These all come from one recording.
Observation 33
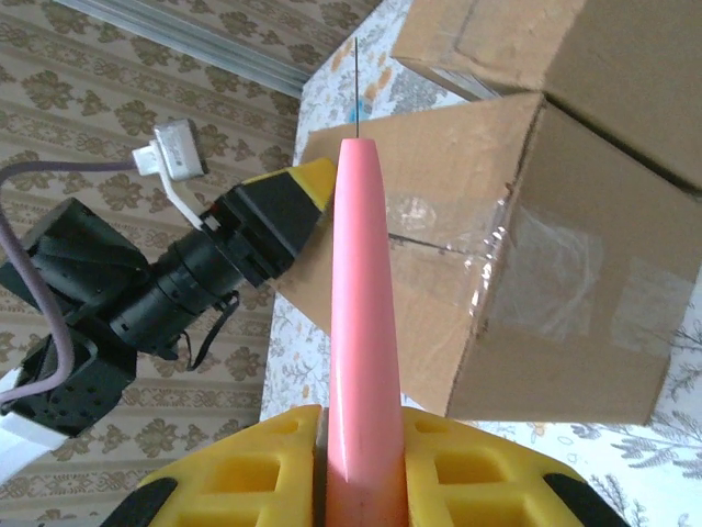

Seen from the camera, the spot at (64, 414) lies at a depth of 31.4 cm.
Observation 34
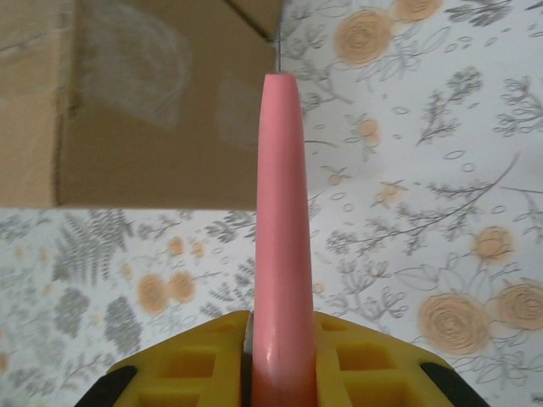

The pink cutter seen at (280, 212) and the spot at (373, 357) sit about 3.8 cm from each other.
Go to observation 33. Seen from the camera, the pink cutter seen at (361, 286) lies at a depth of 7.6 cm.
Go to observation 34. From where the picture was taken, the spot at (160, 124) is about 17.3 cm away.
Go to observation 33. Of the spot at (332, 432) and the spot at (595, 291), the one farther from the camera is the spot at (595, 291).
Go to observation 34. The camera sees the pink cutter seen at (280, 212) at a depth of 7.4 cm.
